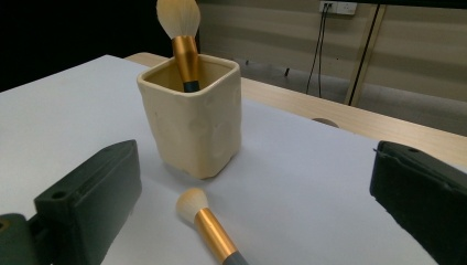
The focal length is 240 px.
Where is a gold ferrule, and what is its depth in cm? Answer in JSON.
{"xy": [212, 231], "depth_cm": 19.7}
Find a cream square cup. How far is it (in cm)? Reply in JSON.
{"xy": [193, 118], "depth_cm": 20.6}
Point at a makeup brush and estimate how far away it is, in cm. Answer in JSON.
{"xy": [193, 211], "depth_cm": 21.1}
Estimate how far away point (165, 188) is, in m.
0.26
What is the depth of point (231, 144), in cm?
26.5
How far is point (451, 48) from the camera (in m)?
1.05
